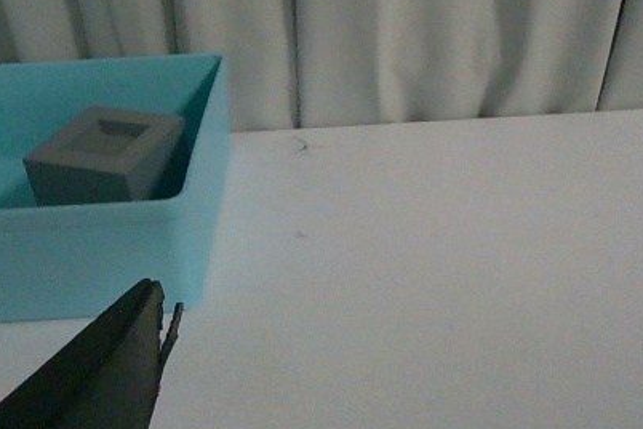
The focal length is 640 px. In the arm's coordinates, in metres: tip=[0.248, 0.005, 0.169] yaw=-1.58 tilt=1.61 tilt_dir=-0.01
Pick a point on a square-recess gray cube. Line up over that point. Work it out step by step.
Square-recess gray cube: pixel (112, 154)
Where the gripper would land: below the image
Error right in the image ≈ -0.194 m
Error up in the image ≈ 0.355 m
Image right, in the arm's axes = (cos(yaw), sin(yaw)) = (cos(-1.58), sin(-1.58)) = (-0.009, -1.000)
Image up, in the arm's axes = (-sin(yaw), cos(yaw)) = (1.000, -0.009)
Move = error right × image right + error up × image up = -0.194 × (-0.009, -1.000) + 0.355 × (1.000, -0.009) = (0.357, 0.191) m
Goal = tip + move = (0.248, 0.005) + (0.357, 0.191) = (0.605, 0.196) m
Length of the move = √(0.357² + 0.191²) = 0.405 m
Lined up to begin with (within 0.02 m)? 0.405 ≥ 0.02, so no
